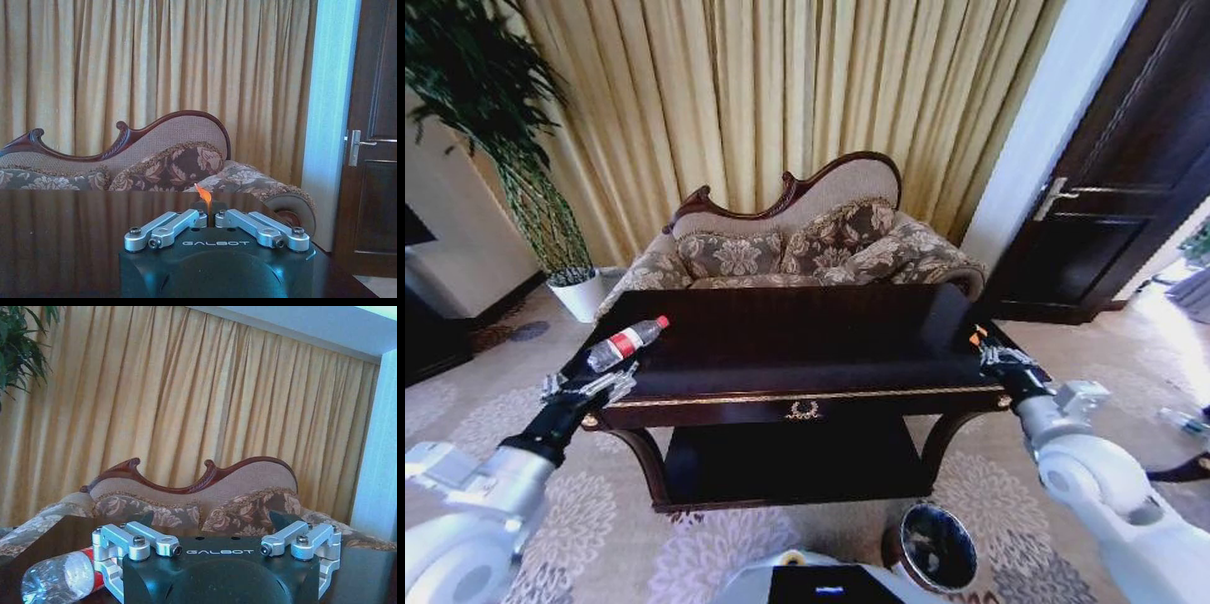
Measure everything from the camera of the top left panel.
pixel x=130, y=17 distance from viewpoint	2129 mm
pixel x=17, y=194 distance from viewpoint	527 mm
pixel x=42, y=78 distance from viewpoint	2087 mm
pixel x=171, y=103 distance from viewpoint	2294 mm
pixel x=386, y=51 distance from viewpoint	1511 mm
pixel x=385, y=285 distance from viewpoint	1572 mm
